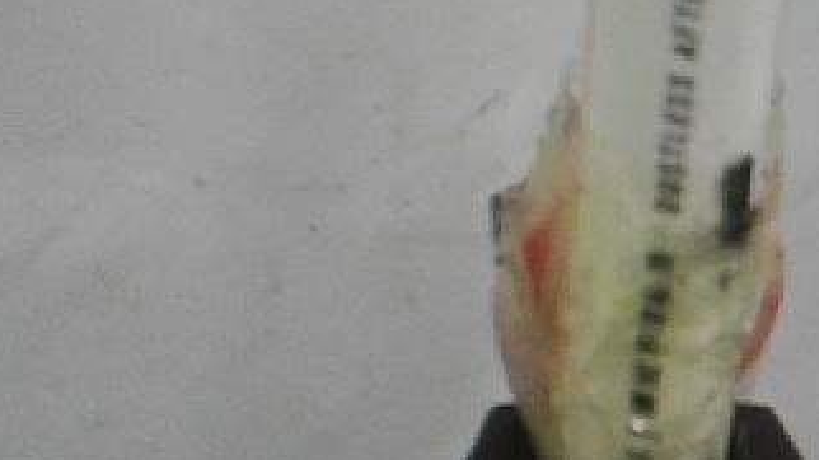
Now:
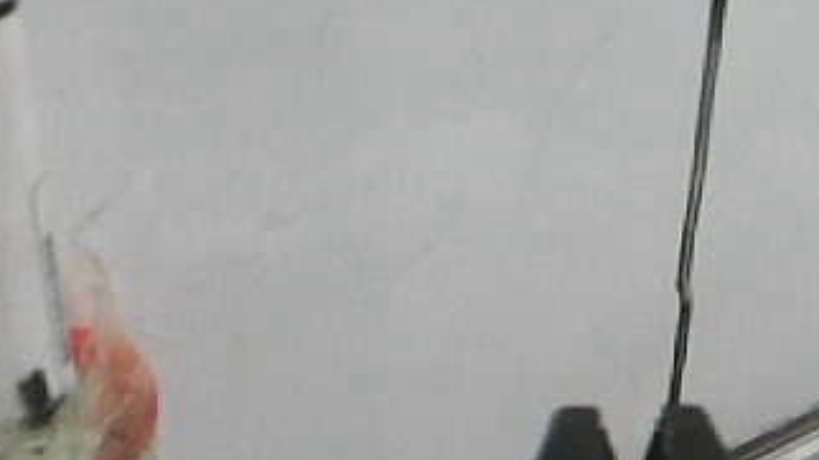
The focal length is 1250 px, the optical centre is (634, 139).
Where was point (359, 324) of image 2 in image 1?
hidden
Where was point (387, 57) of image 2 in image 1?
out of view
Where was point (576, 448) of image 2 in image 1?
on the gripper
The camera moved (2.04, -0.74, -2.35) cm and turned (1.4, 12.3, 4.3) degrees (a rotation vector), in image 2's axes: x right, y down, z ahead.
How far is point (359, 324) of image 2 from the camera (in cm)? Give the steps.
Same point in image 1: hidden, so can't triangulate
Depth ≈ 18.5 cm
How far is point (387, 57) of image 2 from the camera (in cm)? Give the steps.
Same point in image 1: out of view, so can't triangulate
Depth ≈ 17.1 cm
